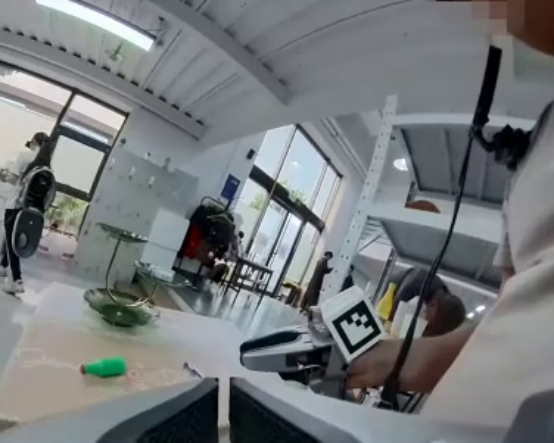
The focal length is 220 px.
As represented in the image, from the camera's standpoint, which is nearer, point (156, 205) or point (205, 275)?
point (156, 205)

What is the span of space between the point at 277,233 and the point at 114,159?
3.691 metres

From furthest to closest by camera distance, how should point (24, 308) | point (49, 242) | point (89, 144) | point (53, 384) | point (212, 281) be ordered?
point (212, 281)
point (89, 144)
point (49, 242)
point (24, 308)
point (53, 384)

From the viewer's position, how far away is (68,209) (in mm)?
2468

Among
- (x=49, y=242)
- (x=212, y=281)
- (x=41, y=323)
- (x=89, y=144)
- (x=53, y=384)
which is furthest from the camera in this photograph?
(x=212, y=281)

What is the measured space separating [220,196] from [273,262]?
213.5cm

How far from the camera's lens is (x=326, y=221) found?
632.9 centimetres

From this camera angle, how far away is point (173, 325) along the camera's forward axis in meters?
0.667

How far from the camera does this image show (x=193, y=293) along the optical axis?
3.065 meters

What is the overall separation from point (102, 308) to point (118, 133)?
346.5 cm

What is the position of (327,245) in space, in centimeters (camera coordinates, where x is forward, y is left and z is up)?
(619.0, -139.9, -61.6)

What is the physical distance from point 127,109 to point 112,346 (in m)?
3.746

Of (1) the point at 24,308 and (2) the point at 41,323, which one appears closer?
(2) the point at 41,323

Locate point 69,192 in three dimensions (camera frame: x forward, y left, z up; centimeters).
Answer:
(249.0, 299.5, 61.0)

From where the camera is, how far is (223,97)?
9.269 ft

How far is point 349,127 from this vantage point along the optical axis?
540.6cm

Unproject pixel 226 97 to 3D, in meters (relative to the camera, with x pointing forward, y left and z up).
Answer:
(2.817, 0.599, 1.654)

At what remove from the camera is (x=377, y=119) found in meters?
5.145

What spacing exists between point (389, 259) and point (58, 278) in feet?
10.369

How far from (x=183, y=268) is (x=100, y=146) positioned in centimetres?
239.6

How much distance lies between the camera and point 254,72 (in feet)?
6.484

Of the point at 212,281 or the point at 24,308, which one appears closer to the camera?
the point at 24,308

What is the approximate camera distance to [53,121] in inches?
88.43
